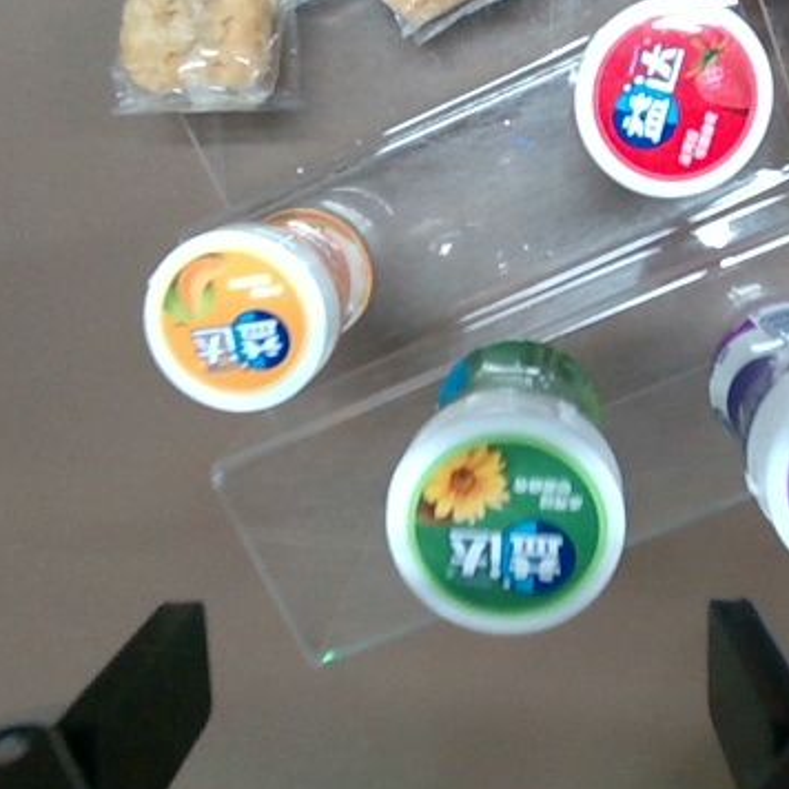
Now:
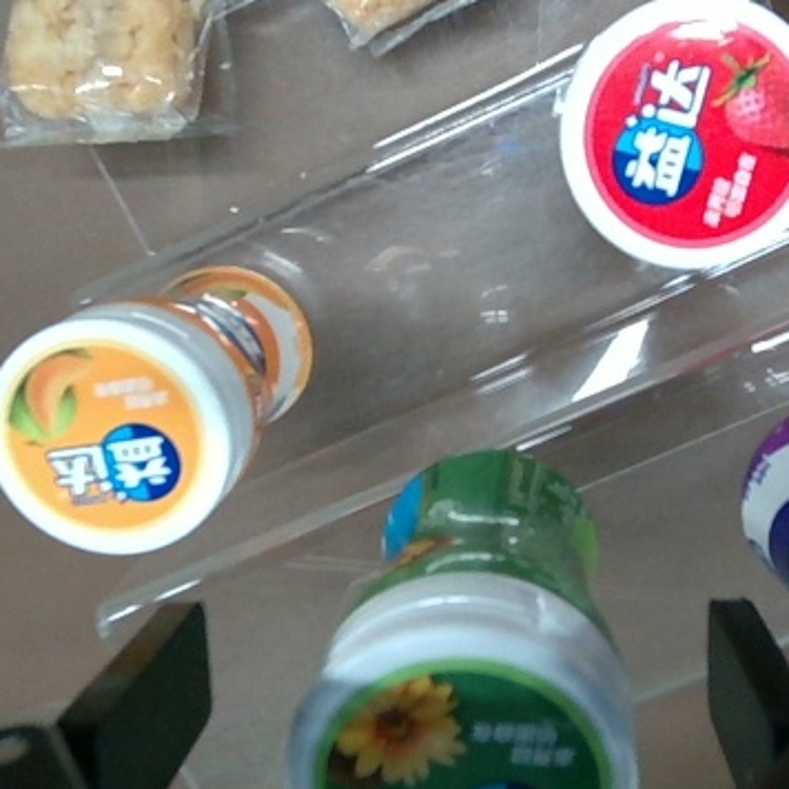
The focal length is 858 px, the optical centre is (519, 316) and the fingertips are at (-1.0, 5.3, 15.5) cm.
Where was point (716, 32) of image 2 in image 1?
[691, 23]
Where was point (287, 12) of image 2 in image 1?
[346, 5]
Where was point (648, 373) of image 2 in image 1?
[638, 284]
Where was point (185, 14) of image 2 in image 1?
[265, 7]
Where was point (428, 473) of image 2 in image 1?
[471, 356]
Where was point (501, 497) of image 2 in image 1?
[529, 360]
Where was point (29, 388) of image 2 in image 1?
[180, 282]
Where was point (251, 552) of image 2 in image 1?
[332, 422]
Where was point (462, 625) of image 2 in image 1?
[506, 416]
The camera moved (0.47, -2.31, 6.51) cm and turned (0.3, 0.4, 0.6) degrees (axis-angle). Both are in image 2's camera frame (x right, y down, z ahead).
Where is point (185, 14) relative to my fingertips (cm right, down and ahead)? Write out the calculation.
Match in image 1: (265, 7)
Lens distortion: small
Without the rotation = (265, 7) rotated by (-0.3, -0.4, -0.6) degrees = (256, 14)
Shift in x = 256 - 185 = 71 px
Pixels from centre = 256 - 519 = -263 px
Depth = (focal length × move right - pixels from centre × move ahead) / shift = (858 × 0.47 - (-263) × 6.51) / 71 = (403.26 - (-1712.13)) / 71 = 2115.39 / 71 = 29.8 cm
Right of the camera ≈ -11.7 cm
Down from the camera ≈ -10.6 cm
From the fingertips = (right, down, depth) - fingertips = (-11.7, -10.6, 29.8) - (-1.0, 5.3, 15.5) = (-10.7, -15.9, 14.3) cm
Would the fingertips close on that exact spot? no
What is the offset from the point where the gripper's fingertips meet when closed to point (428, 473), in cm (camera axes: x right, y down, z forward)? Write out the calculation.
Match in image 1: (471, 356)
Lens distortion: small
Without the rotation = (471, 356) rotated by (-0.3, -0.4, -0.6) degrees = (465, 361)
Shift in y = 361 - 473 = -112 px
Pixels from centre = 361 - 316 = 45 px
Depth = (focal length × move down - pixels from centre × move ahead) / shift = (858 × (-2.31) - 45 × 6.51) / (-112) = (-1981.98 - 292.95) / (-112) = -2274.93 / (-112) = 20.3 cm
Right of the camera = (x - centre x) × depth / focal length = (428 - 519) × 20.3 / 858 = -2.2 cm
Down from the camera = (y - centre y) × depth / focal length = (473 - 316) × 20.3 / 858 = 3.7 cm
From the fingertips = (right, down, depth) - fingertips = (-2.2, 3.7, 20.3) - (-1.0, 5.3, 15.5) = (-1.2, -1.6, 4.8) cm
Would the fingertips close on that exact spot? no
